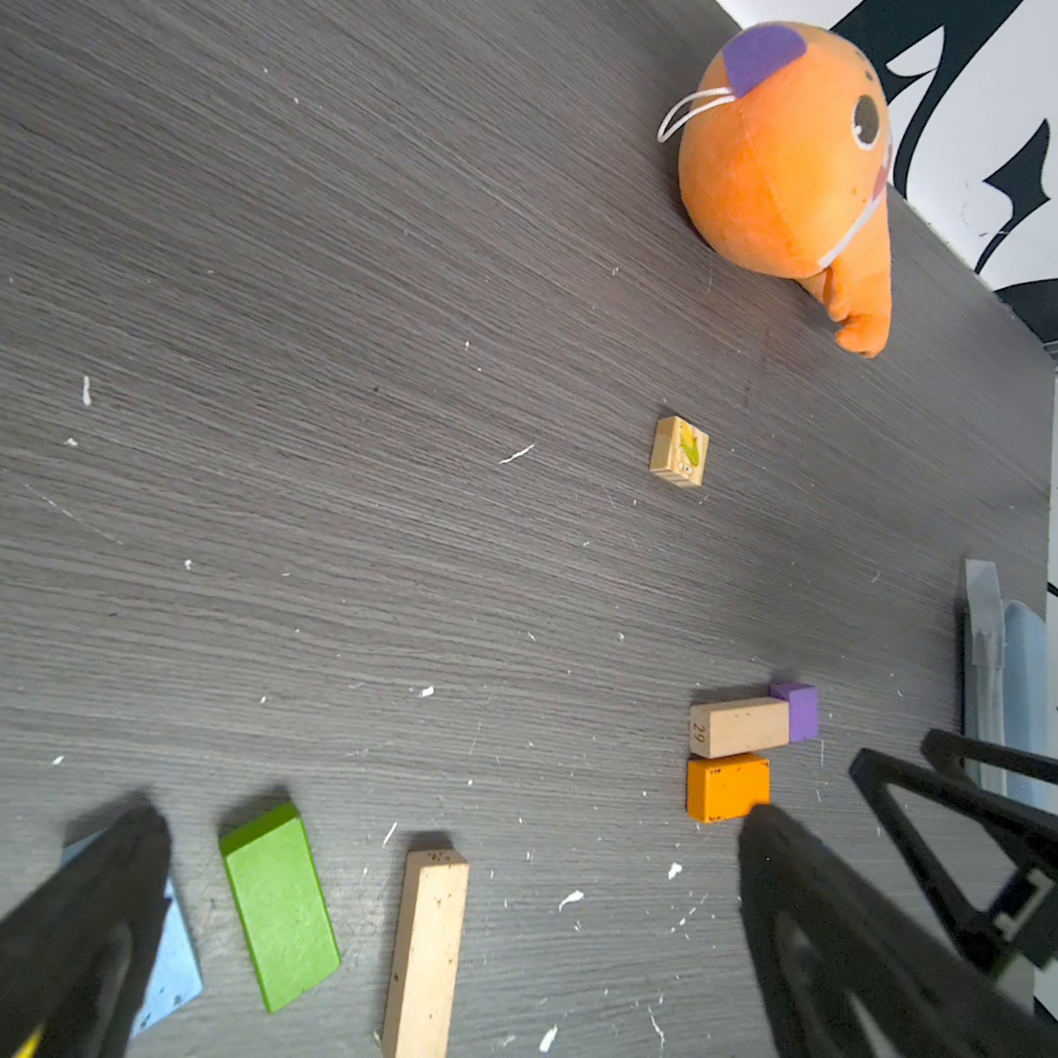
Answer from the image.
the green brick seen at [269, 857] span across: 1.2 inches
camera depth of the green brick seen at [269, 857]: 8.6 inches
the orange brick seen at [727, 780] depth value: 13.4 inches
